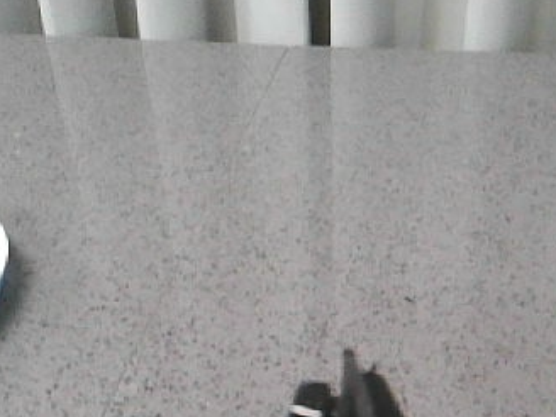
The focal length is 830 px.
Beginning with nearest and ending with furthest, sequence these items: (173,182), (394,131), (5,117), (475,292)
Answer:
(475,292)
(173,182)
(394,131)
(5,117)

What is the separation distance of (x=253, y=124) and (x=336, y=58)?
145 millimetres

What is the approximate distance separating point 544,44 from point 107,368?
0.510 meters

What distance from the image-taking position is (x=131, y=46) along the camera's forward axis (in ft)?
2.465

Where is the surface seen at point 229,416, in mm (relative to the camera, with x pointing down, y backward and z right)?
(86, -347, -20)

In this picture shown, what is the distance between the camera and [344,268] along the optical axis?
0.436 meters

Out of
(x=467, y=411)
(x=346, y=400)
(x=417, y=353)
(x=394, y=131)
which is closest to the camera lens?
(x=346, y=400)

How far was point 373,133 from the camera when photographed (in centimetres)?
58.1

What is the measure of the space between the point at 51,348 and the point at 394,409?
1.041ft

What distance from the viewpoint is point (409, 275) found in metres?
0.429

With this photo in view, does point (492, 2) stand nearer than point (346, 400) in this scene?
No

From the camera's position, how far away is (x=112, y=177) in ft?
1.767

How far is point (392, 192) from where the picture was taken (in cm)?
50.6

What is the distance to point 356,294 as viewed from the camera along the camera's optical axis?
0.417 metres

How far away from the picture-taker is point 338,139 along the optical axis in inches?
22.56

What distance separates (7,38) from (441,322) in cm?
54.5

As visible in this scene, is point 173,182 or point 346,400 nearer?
point 346,400

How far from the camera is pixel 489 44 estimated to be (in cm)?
71.5

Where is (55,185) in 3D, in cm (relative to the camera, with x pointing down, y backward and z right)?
(-1.4, -53.0, -13.8)

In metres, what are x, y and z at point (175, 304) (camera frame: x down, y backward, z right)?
(0.047, -0.417, -0.051)

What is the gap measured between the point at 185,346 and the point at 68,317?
0.211 ft

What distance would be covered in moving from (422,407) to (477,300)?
0.081m
